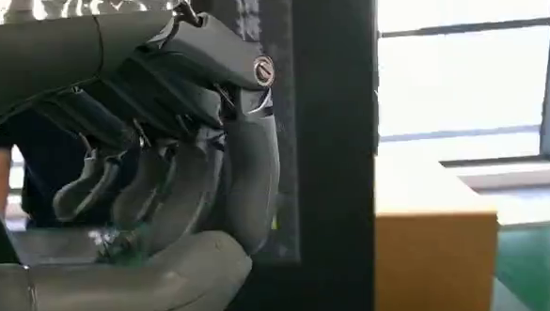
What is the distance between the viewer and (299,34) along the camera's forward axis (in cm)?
25.2

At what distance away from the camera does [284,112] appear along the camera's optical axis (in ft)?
0.877

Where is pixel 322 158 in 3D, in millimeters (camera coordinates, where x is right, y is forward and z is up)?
(31, 279, -2)

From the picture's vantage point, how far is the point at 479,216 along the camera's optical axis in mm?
389

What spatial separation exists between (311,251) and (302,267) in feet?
0.050

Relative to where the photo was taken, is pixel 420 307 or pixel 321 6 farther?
pixel 420 307

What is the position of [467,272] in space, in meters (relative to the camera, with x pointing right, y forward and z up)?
(0.180, 0.391, -0.111)

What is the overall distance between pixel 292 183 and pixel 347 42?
9.9 cm

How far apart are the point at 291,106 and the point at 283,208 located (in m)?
0.074

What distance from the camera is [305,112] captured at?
26.8 cm

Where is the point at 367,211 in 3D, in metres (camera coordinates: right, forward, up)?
(0.065, 0.292, -0.040)

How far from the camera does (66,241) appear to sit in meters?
0.648

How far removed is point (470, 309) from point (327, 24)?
0.997ft

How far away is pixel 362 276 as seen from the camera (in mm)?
309

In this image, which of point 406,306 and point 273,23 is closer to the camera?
point 273,23

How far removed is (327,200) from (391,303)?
0.171 m

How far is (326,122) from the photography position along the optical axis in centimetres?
27.0

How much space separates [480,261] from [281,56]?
0.925 ft

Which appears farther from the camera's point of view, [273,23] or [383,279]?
[383,279]

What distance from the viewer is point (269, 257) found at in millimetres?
302

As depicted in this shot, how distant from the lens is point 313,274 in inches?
12.11
